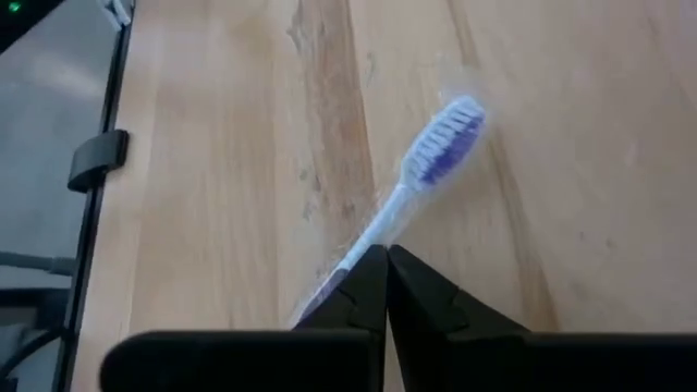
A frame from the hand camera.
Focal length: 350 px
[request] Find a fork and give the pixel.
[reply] Fork not found.
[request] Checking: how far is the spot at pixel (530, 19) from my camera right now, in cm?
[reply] 12.4 centimeters.
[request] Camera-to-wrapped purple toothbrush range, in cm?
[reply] 12.4 centimeters.
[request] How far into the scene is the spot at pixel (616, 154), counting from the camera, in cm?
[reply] 10.1 centimeters.
